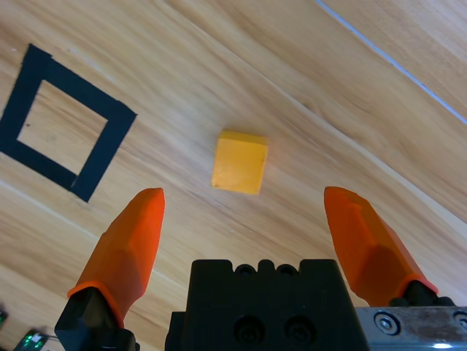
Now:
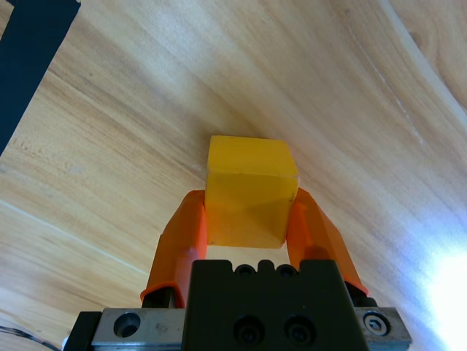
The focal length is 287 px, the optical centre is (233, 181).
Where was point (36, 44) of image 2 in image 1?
[115, 135]
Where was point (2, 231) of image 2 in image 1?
[82, 254]
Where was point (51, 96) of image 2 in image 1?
[120, 161]
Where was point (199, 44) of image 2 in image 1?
[194, 124]
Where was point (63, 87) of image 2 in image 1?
[126, 155]
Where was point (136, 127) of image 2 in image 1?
[164, 173]
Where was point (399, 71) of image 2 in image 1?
[304, 123]
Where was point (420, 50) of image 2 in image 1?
[311, 111]
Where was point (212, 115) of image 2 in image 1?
[206, 161]
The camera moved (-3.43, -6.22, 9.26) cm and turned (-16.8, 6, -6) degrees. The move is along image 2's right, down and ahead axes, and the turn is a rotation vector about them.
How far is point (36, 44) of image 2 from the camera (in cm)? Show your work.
Same point in image 1: (115, 135)
Lens distortion: small
Corrected for the turn = (115, 135) rotated by (16.8, -6, 6) degrees = (74, 20)
Shift in x = 74 − 36 = 38 px
Pixels from centre = 74 − 233 = -159 px
Depth = (focal length × move right − pixels from centre × move ahead) ÷ shift = (287 × (-3.43) − (-159) × 9.26) ÷ 38 = (-984.41 − (-1472.34)) ÷ 38 = 487.93 ÷ 38 = 12.8 cm
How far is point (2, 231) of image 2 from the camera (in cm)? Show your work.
Same point in image 1: (82, 254)
Lens distortion: small
Corrected for the turn = (82, 254) rotated by (16.8, -6, 6) degrees = (43, 152)
Shift in y = 152 − 231 = -79 px
Pixels from centre = 152 − 181 = -29 px
Depth = (focal length × move down − pixels from centre × move ahead) ÷ shift = (287 × (-6.22) − (-29) × 9.26) ÷ (-79) = (-1785.14 − (-268.54)) ÷ (-79) = -1516.6 ÷ (-79) = 19.2 cm
